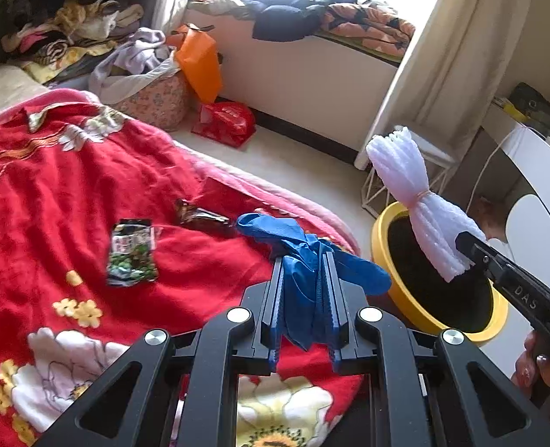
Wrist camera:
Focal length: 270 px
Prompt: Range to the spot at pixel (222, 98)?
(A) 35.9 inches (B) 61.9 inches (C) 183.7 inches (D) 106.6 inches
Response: B

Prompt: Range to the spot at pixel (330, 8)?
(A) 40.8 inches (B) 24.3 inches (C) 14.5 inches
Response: A

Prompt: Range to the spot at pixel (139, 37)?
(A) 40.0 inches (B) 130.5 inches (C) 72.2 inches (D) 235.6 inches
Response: A

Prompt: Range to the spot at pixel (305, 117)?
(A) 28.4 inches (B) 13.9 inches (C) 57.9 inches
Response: C

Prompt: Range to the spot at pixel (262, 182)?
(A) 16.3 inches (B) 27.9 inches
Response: A

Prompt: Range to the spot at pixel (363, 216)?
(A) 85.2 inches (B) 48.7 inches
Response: B

